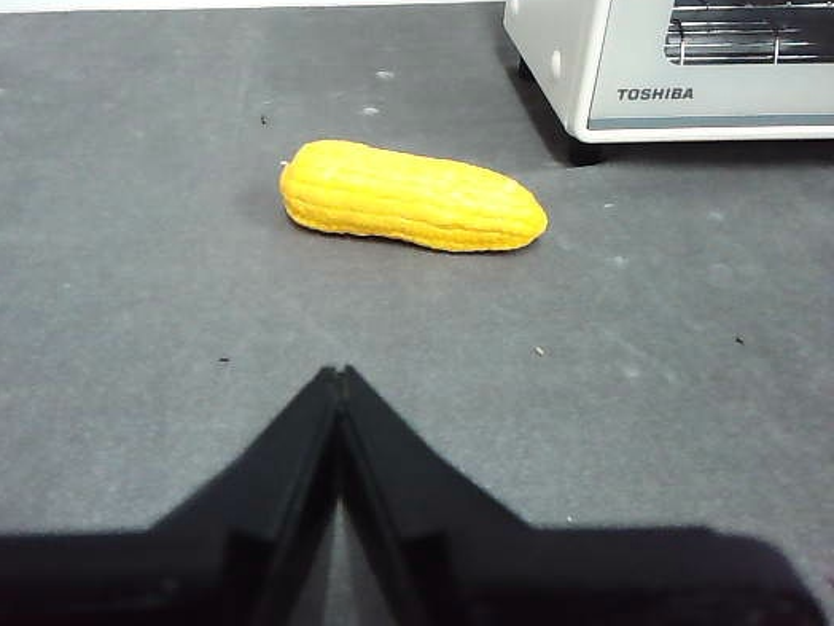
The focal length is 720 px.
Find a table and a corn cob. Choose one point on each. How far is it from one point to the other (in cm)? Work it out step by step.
Table: at (56, 262), depth ≈ 36.4 cm
Corn cob: at (413, 196), depth ≈ 35.2 cm
Gap across the image ≈ 18.1 cm
Depth gap = 36.4 - 35.2 = 1.2 cm
Total distance = √(gap across the image² + depth gap²) = √(18.1² + 1.2²) = 18.1 cm
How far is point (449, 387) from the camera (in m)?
0.29
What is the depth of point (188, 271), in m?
0.36
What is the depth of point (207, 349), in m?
0.31
